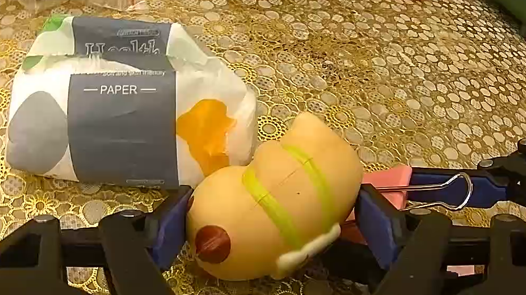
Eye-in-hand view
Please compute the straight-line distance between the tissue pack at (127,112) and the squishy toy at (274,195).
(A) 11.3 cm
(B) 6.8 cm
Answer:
(B)
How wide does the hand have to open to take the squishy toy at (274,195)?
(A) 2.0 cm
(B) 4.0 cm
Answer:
(B)
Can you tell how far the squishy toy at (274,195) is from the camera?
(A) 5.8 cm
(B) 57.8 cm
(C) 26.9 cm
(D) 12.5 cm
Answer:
(D)
